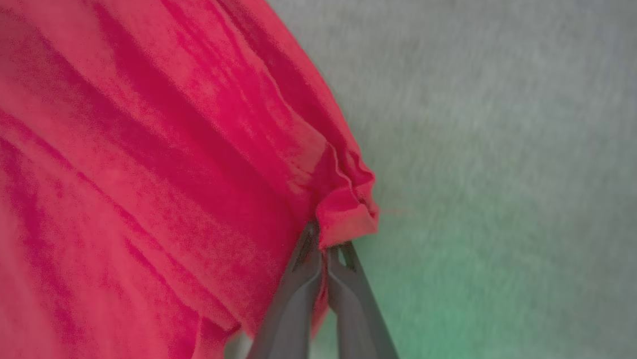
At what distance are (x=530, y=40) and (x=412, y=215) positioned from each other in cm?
7.1

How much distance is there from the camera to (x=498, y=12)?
3.61 inches

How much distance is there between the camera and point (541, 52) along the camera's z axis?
91mm

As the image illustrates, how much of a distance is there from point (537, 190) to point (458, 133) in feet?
0.106

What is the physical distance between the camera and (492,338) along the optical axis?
9.4cm

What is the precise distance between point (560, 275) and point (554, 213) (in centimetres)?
2.1

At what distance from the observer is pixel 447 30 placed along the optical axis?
0.303ft

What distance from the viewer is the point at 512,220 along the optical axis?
92mm

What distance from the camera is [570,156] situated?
9.0 cm

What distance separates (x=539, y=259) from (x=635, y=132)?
0.054 metres

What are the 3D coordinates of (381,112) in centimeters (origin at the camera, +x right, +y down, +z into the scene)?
(2.1, -2.2, 9.3)

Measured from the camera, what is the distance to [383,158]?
3.68 inches

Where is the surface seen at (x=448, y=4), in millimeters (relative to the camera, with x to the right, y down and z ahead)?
(44, -59, 93)

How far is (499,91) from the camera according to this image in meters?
0.091

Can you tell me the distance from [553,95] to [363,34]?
0.066 metres

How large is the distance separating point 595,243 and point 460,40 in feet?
0.269

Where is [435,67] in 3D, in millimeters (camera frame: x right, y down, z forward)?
(39, -37, 92)

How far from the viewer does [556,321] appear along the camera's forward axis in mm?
92
